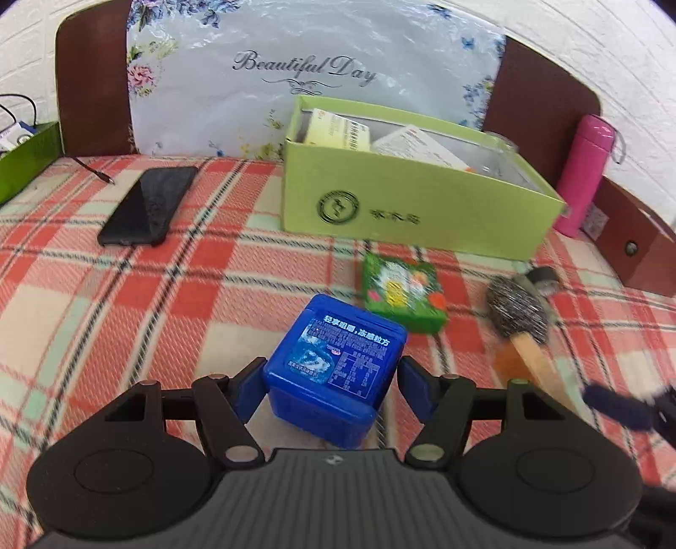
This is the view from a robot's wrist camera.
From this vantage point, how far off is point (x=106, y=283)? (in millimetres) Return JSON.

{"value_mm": 203}

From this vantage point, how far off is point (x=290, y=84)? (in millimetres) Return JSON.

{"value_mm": 323}

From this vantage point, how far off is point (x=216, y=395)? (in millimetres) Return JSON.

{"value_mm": 85}

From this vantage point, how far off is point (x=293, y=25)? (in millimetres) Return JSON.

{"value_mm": 268}

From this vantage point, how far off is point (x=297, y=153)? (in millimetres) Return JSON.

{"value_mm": 217}

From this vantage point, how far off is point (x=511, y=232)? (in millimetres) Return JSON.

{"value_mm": 277}

